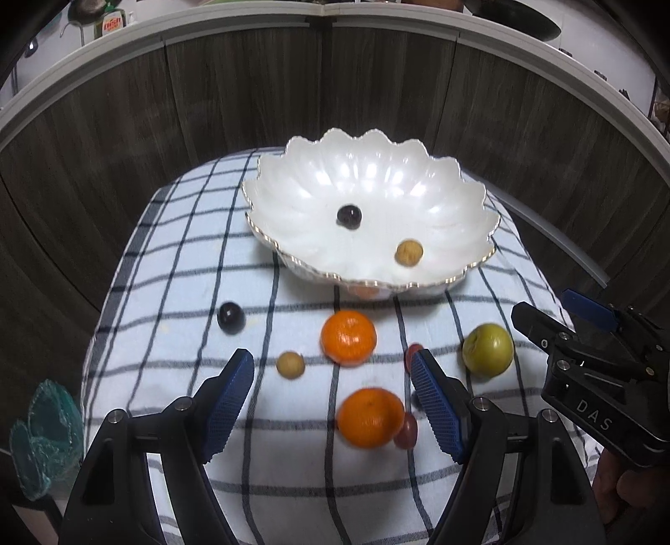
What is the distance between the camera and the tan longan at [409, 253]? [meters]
The camera is 0.26 m from the tan longan at [409, 253].

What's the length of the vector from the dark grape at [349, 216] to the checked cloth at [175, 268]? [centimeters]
About 21 cm apart.

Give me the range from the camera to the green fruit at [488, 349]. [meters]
0.17 m, roughly.

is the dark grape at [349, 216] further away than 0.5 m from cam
no

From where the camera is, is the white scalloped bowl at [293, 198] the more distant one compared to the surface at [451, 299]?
yes

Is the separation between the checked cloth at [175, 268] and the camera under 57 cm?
yes

